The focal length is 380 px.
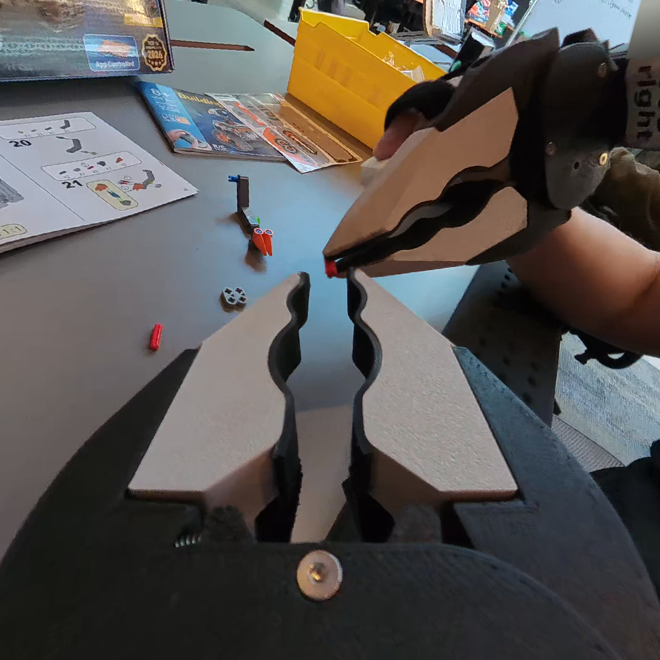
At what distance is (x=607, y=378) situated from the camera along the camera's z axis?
1842 millimetres

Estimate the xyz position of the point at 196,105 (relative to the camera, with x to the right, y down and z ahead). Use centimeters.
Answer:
(-14.7, -24.9, 40.7)

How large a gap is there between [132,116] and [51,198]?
15.5cm

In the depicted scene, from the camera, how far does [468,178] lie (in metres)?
0.179

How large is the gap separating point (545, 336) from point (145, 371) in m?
0.331

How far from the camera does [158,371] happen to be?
20.8cm

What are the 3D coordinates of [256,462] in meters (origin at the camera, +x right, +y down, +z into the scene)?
(-0.013, 0.024, 0.070)

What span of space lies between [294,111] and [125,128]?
257mm

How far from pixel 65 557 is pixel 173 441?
0.072 ft

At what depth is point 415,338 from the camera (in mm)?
98

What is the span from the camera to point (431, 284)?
0.374 metres

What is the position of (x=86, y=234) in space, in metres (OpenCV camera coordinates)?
(-0.158, -0.063, 0.245)

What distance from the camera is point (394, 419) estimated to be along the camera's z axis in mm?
77

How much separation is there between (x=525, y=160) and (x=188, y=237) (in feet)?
0.733

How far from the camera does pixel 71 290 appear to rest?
217mm

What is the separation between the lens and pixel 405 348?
0.312 ft

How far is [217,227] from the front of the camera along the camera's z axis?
0.300 m
